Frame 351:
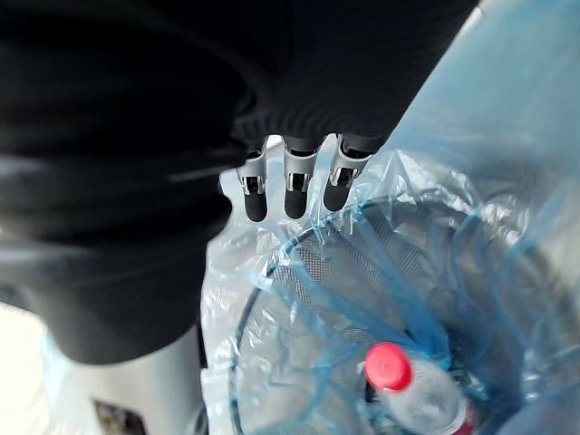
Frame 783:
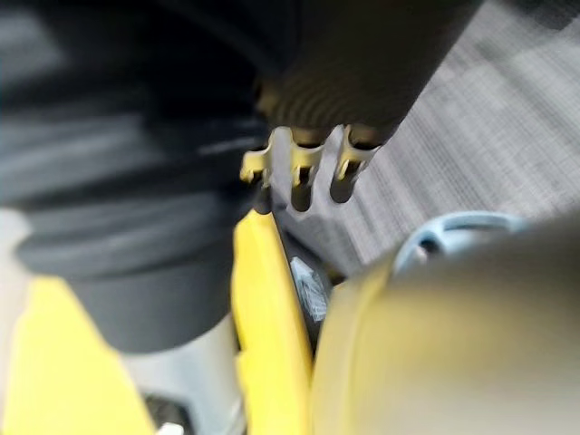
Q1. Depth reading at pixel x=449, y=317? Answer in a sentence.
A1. In this image, the depth of pixel x=449, y=317 is roughly 77 mm.

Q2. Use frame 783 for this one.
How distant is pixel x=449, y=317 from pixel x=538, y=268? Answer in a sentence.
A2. The Euclidean distance from pixel x=538, y=268 to pixel x=449, y=317 measures 25 mm.

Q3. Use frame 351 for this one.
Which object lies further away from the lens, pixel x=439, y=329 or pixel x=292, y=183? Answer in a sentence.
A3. Comparing pixel x=439, y=329 with pixel x=292, y=183, the object at greater depth is pixel x=439, y=329.

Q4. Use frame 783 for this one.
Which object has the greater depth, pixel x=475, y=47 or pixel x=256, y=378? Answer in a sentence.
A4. Measured from the camera, the farther of pixel x=475, y=47 and pixel x=256, y=378 is pixel x=475, y=47.

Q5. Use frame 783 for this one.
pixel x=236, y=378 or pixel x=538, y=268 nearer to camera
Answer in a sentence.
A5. Between pixel x=538, y=268 and pixel x=236, y=378, the nearer to the camera turns out to be pixel x=538, y=268.

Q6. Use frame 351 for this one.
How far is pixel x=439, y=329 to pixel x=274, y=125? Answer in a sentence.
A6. From pixel x=439, y=329 to pixel x=274, y=125 it is 274 mm.

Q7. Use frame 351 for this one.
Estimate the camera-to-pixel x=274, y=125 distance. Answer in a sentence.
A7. The z-distance from the camera to pixel x=274, y=125 is 73 mm.

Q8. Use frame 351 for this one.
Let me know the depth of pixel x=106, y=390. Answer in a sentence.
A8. Along the camera's viewing axis, pixel x=106, y=390 is 64 mm out.

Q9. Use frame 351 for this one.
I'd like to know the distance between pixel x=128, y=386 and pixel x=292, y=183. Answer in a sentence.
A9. The vector from pixel x=128, y=386 to pixel x=292, y=183 has a length of 130 mm.

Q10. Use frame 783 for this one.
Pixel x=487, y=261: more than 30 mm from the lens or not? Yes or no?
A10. Yes.

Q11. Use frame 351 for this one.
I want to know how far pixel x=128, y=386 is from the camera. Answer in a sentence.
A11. The distance between the lens and pixel x=128, y=386 is 65 mm.

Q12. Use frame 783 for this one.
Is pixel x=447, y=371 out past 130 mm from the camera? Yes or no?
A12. No.

